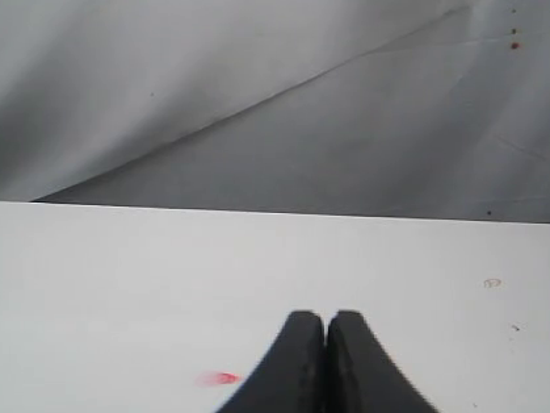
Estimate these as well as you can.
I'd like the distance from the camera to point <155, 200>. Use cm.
109.6
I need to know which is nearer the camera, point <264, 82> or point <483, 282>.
point <483, 282>
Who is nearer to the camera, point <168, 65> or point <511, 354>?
point <511, 354>
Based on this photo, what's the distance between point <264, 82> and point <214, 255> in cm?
40.4
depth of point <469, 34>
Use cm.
90.3
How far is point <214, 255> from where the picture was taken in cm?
65.5
